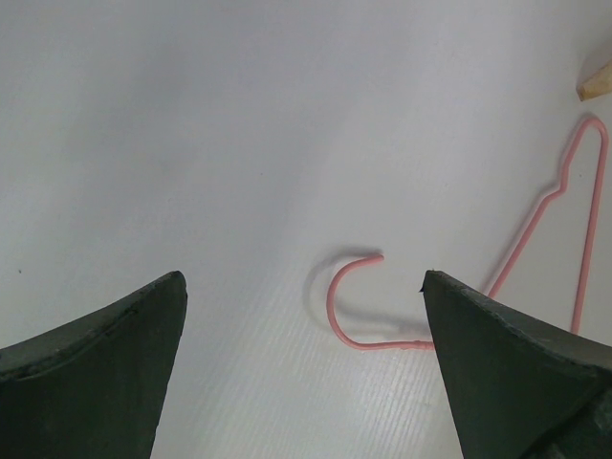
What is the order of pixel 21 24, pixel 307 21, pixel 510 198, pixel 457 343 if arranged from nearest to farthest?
pixel 457 343 → pixel 21 24 → pixel 307 21 → pixel 510 198

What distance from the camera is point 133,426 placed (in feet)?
0.340

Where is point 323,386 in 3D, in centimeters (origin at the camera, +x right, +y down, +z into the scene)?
(1.0, 9.3, 24.2)

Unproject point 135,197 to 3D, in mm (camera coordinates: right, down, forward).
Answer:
(-85, -16, 205)

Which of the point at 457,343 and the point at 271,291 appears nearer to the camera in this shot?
the point at 457,343

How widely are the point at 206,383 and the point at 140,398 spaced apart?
0.117 m

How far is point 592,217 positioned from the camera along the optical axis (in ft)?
1.073

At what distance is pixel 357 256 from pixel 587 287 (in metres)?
0.212

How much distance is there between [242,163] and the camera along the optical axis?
225 millimetres

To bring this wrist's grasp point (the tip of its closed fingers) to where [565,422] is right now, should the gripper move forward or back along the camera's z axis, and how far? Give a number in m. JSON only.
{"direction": "back", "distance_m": 0.082}

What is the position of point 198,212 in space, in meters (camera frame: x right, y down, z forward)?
(-0.056, -0.009, 0.216)

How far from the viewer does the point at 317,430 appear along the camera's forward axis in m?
0.241

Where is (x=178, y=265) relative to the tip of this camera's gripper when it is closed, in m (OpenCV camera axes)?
(-0.065, 0.000, 0.063)

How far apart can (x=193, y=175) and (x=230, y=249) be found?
0.143 ft

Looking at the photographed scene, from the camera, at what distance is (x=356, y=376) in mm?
250

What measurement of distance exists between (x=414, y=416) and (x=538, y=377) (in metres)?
0.215

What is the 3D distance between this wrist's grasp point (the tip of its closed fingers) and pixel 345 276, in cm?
10.2

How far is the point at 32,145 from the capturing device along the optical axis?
18.9 centimetres

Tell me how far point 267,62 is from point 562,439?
217 mm

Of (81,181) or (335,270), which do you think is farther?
(335,270)

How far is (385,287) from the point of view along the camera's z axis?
257mm

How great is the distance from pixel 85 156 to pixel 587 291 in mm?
367

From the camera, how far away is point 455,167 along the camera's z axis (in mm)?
278

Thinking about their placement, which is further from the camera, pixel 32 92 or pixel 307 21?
pixel 307 21

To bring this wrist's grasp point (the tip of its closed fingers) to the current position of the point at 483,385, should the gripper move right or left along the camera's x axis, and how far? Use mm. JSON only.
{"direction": "right", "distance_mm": 44}

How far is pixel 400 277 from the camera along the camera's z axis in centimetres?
26.1

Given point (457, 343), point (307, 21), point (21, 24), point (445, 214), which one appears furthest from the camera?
point (445, 214)
